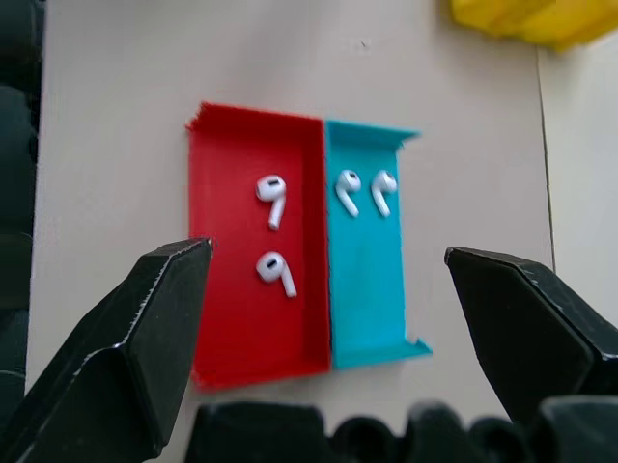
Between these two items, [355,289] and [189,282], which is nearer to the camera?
[189,282]

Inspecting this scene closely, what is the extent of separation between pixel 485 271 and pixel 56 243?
19.9 cm

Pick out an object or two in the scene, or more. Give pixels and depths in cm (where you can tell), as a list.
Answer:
- tiny white earbuds [273,198]: 22.9 cm
- shallow red tray [229,298]
- shallow blue tray [372,288]: 25.6 cm

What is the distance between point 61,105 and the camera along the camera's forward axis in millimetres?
202

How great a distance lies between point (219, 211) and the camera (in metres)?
0.22

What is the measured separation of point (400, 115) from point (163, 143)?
0.17m

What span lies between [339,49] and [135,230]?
0.612ft

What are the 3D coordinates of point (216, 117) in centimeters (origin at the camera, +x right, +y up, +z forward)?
(-4.7, 6.1, 20.8)

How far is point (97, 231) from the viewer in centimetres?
20.1

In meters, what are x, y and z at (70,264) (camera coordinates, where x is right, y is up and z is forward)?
(-0.120, -0.018, 0.195)

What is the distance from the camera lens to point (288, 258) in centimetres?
23.4

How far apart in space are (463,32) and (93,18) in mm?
283

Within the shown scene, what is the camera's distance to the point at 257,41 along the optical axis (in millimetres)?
250

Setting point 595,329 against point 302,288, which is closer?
point 595,329

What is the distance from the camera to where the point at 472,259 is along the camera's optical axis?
0.09m

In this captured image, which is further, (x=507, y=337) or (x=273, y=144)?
(x=273, y=144)

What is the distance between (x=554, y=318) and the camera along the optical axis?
0.212 ft

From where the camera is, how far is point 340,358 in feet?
0.73
